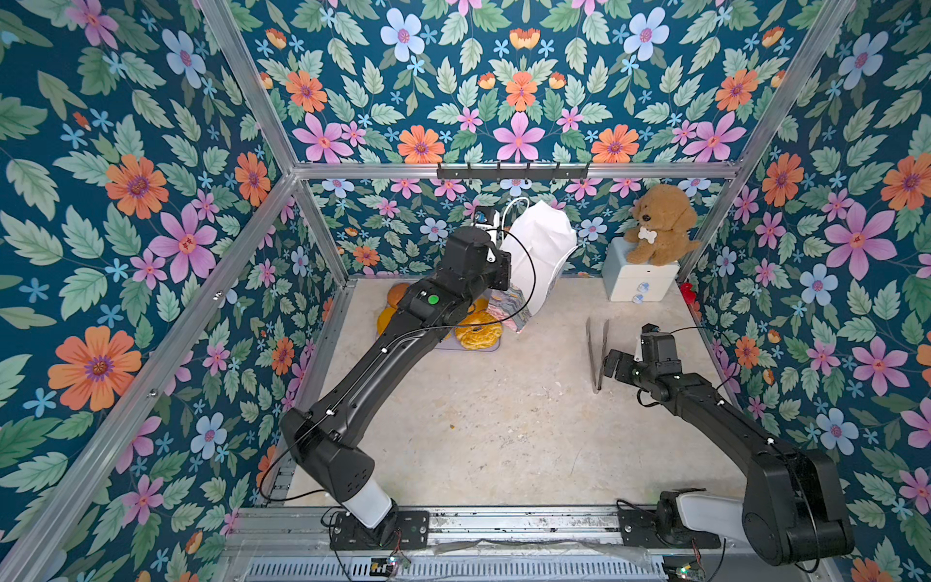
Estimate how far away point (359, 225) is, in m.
1.108
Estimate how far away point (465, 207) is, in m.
1.067
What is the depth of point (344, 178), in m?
0.984
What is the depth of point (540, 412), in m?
0.923
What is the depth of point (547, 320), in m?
1.097
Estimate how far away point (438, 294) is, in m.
0.508
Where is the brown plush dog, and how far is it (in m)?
(665, 226), 0.931 m
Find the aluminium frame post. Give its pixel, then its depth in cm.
(714, 241), 109.2 cm
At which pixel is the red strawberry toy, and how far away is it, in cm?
(686, 292), 119.9 cm
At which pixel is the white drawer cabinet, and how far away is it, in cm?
(625, 281), 108.5 cm
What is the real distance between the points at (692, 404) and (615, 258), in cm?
58.8
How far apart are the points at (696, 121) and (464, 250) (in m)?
0.751
